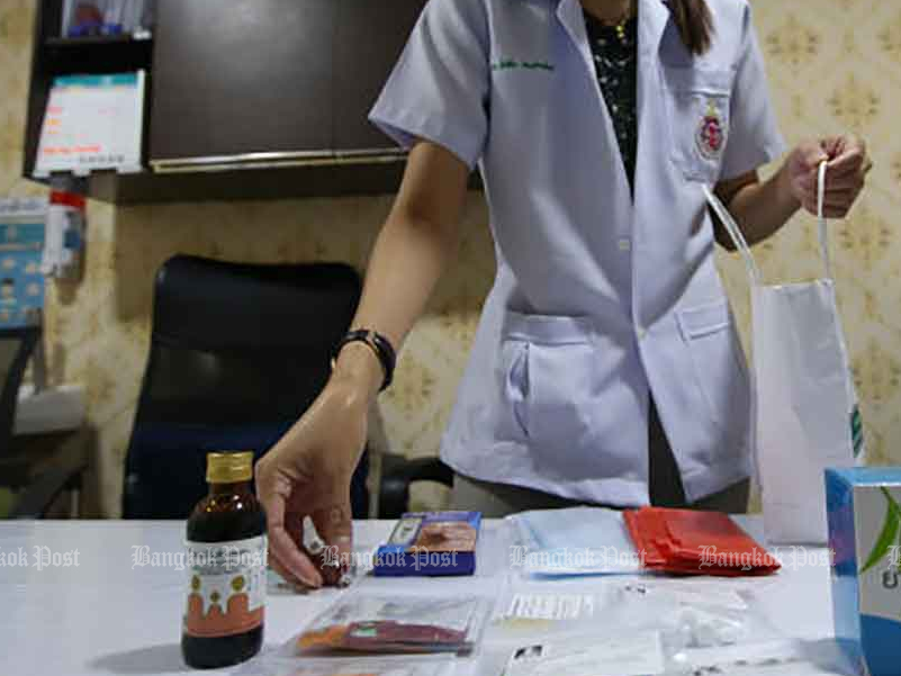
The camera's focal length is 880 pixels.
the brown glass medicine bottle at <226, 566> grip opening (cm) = 4.0
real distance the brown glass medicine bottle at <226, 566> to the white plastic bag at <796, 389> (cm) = 38.9
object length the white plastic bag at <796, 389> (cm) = 27.4
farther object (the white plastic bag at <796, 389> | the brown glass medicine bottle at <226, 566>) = white plastic bag
